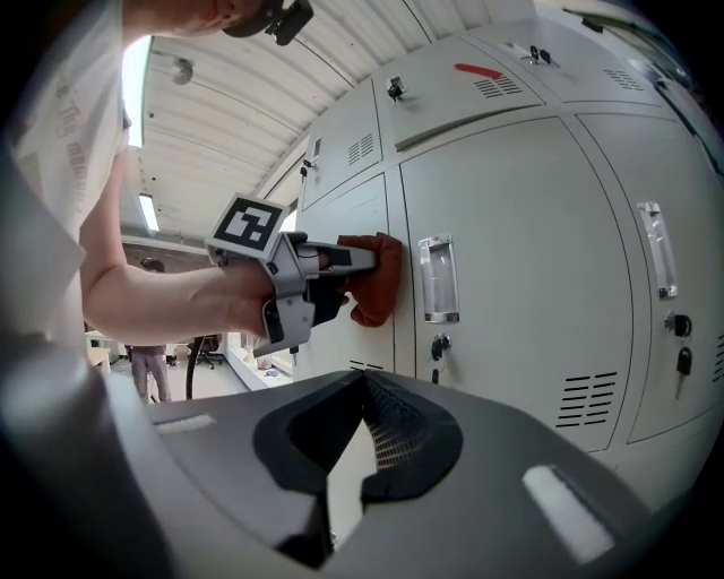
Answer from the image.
Euclidean distance the surface at (x=467, y=227) to the surface at (x=304, y=408) (millimeters) = 230
camera depth of the surface at (x=214, y=257) (millimeters) = 131
straight-line distance the handle at (x=437, y=281) to the surface at (x=360, y=257) (millimeters) = 100
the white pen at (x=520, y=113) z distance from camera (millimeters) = not in frame
